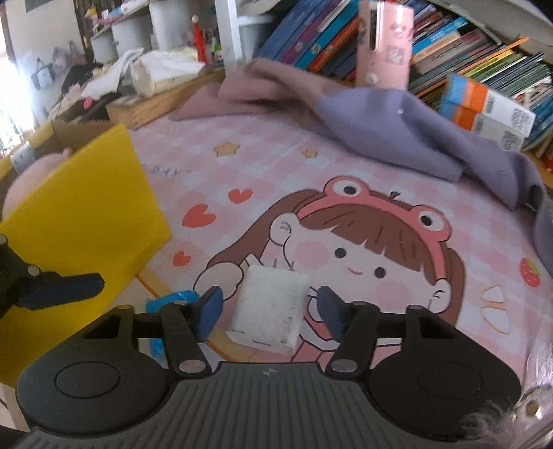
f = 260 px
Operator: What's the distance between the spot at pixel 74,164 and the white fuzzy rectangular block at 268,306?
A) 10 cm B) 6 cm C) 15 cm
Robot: C
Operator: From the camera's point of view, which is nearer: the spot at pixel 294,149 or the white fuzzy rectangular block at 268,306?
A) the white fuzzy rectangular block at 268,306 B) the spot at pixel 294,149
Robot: A
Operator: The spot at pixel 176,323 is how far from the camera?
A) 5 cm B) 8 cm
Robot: B
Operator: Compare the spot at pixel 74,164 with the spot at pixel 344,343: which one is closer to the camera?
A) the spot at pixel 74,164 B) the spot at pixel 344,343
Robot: B
